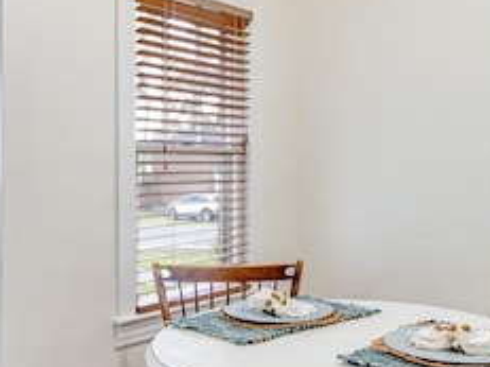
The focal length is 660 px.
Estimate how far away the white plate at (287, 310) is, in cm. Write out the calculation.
Edge pixels: (223, 312), (337, 312)
Actual size ~ 35.8 cm
Size in pixels = 337 - 223 = 114 px
Depth = focal length * actual size / size in pixels = 660 * 35.8 / 114 = 207.3 cm
